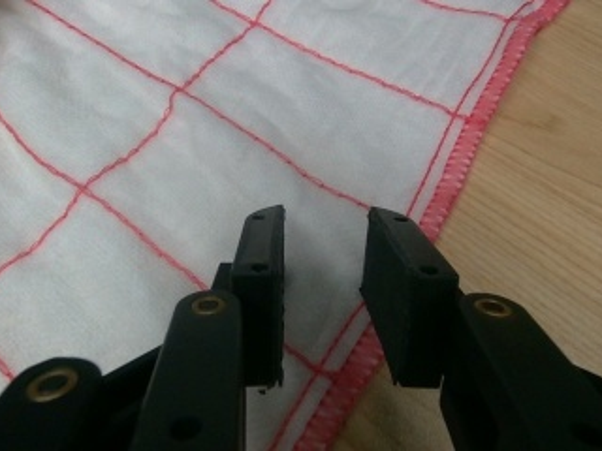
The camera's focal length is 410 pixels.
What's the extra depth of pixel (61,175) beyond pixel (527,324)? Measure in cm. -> 5.9
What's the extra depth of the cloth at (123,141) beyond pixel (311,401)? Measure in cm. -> 2.9
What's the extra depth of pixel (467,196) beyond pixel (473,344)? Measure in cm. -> 6.6
